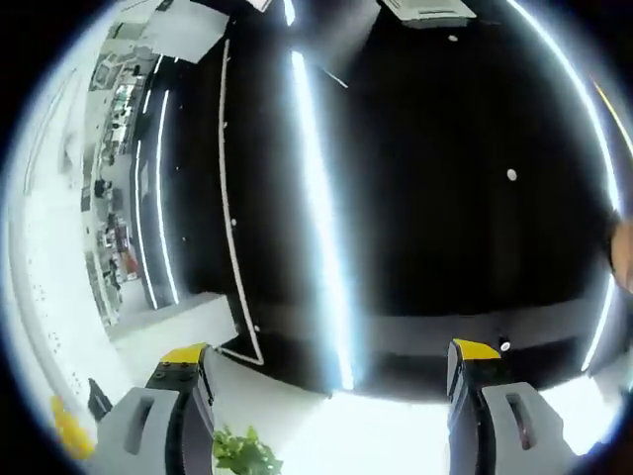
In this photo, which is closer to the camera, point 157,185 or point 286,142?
point 286,142

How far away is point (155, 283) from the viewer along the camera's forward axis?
11.318 feet

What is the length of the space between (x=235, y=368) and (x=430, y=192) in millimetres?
3293

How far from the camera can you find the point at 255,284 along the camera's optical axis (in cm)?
248.7

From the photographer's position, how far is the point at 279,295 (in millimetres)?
2339

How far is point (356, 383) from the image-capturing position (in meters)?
1.989

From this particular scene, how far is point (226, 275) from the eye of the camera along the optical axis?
8.779 ft

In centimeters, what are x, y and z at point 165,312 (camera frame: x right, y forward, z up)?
(-222.4, 222.0, -92.6)

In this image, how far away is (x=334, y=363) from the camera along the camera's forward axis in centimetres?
212.4

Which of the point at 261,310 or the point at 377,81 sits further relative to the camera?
the point at 261,310

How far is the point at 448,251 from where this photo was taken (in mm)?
1475

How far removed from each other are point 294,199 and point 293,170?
30.2 cm

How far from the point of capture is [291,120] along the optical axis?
1958mm

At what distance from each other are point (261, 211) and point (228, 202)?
61.2 cm

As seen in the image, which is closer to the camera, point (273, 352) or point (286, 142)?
point (286, 142)

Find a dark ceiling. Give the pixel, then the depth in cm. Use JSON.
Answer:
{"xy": [445, 148], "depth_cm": 134.7}

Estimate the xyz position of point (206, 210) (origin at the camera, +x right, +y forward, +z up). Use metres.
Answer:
(-1.733, 2.715, 0.531)

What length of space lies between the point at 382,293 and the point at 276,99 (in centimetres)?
242.5
